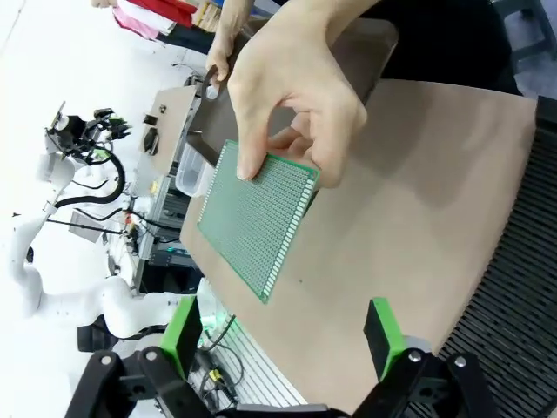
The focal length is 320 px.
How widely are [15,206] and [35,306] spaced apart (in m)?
2.43

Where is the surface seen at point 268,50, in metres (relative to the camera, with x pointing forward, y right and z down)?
(0.182, -0.007, -0.107)

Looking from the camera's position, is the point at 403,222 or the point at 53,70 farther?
the point at 53,70

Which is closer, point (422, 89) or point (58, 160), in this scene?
point (422, 89)

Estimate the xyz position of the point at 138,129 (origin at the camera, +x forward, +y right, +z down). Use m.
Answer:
(2.573, -1.268, -0.794)

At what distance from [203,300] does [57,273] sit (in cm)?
256.8

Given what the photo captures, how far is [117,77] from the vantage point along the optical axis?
246.7cm

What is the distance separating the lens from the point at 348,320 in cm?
48.8

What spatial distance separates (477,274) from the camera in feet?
1.12

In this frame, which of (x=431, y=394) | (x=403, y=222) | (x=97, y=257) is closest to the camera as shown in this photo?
(x=431, y=394)

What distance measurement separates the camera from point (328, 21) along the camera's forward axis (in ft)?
0.67

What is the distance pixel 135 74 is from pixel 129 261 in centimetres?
178.5

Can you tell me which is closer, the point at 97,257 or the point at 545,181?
the point at 545,181

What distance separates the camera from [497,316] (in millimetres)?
293

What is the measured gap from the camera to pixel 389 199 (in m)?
0.47

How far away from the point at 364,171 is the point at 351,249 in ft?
0.44

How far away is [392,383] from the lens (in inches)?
3.13

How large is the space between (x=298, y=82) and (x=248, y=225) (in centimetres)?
10.3

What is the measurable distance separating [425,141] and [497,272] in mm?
226

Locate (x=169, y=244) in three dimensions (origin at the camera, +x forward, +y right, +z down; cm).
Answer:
(206.1, -75.3, 18.6)

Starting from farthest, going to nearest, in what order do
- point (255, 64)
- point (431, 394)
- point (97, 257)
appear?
point (97, 257)
point (255, 64)
point (431, 394)

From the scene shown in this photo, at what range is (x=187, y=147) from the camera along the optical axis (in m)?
0.91

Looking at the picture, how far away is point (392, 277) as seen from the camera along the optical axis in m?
0.44
